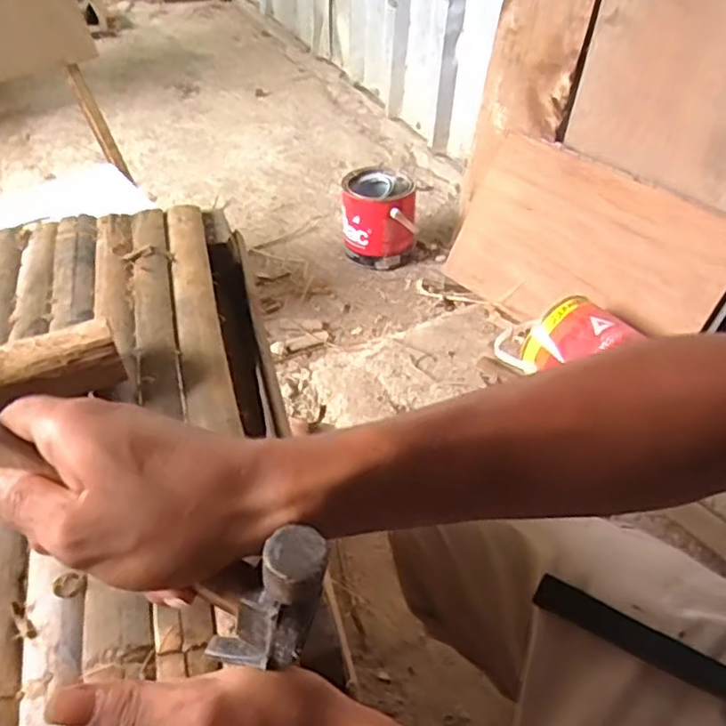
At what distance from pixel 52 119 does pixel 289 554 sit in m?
1.884

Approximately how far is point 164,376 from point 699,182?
86.1cm

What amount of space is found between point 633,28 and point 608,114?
0.125 m

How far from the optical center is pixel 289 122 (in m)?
1.805

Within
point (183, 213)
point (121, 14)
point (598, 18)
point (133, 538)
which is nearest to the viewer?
point (133, 538)

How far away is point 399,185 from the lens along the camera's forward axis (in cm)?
131.1

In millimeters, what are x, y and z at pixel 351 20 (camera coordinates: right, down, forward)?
(-32, -981, 1867)

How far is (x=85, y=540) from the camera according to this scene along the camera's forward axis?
0.230 metres

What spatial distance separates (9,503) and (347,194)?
3.562 ft

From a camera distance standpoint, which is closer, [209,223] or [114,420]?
[114,420]

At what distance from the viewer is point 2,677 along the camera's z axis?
28.0cm

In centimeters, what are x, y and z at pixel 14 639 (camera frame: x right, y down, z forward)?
(-15.6, 12.4, 29.2)

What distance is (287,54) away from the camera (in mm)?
2179

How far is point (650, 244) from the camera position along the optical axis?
1002 mm

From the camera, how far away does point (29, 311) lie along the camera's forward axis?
44.8 cm

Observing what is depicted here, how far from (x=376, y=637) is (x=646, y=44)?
91.7 cm

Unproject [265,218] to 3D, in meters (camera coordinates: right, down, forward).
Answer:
(-0.220, -0.327, 1.471)

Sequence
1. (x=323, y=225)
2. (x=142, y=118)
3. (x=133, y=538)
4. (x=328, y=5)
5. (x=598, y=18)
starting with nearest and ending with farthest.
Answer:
(x=133, y=538), (x=598, y=18), (x=323, y=225), (x=142, y=118), (x=328, y=5)

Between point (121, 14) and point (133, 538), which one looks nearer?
point (133, 538)

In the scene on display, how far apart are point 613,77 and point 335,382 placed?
65.7cm

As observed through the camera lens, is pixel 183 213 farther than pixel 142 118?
No

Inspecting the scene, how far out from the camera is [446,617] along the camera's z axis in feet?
1.754

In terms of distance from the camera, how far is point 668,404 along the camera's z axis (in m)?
0.277
